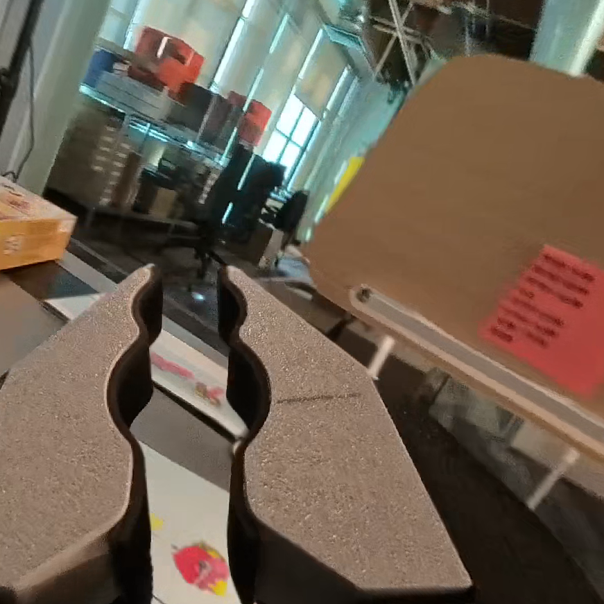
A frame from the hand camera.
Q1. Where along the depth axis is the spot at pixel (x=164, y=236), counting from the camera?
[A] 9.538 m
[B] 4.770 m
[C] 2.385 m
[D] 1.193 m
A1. B

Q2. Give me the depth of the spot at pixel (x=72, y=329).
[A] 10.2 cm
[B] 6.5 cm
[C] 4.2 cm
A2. A

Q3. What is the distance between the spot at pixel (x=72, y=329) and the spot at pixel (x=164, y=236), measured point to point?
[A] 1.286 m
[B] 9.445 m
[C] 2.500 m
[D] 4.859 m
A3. D

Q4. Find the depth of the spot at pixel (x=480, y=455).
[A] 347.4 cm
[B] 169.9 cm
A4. A

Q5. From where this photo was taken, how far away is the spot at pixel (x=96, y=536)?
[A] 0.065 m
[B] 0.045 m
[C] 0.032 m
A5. A

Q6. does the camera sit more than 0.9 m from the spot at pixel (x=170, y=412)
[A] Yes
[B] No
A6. B

